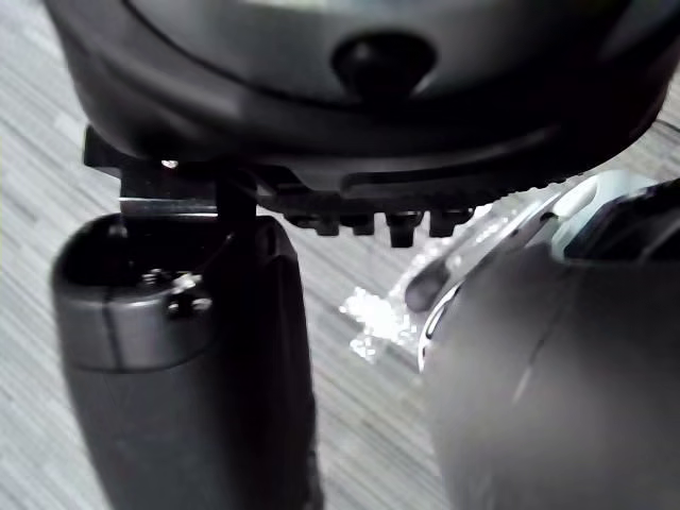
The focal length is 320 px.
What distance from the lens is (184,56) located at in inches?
1.78

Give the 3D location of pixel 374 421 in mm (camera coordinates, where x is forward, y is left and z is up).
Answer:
(714, -63, -361)

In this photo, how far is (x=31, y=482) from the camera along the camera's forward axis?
82.1 cm

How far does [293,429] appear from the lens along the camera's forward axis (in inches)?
2.62

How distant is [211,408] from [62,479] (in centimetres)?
119.0

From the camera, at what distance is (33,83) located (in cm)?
66.4

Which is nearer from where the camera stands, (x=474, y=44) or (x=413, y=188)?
(x=474, y=44)

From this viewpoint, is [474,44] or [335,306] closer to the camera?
[474,44]

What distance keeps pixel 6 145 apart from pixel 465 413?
3.346ft

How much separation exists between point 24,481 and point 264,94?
131.1 centimetres

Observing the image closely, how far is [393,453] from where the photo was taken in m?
0.725

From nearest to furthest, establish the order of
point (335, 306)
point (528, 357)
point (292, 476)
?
point (292, 476) → point (528, 357) → point (335, 306)

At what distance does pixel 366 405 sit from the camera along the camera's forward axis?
0.709 metres

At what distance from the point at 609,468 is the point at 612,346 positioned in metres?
0.029

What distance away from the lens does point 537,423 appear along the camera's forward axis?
3.60 inches

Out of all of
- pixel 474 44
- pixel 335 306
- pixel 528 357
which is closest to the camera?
pixel 474 44

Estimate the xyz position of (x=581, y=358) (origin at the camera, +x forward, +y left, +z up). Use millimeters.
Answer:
(88, -65, -27)

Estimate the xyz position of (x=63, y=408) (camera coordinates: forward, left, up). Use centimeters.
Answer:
(77.8, 69.9, -36.7)

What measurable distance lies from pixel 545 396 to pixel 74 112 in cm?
92.5

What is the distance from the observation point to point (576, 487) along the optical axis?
7.6cm

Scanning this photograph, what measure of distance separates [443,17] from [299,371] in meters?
0.066

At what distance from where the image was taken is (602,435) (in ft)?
0.248

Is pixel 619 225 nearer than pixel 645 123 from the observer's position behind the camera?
No
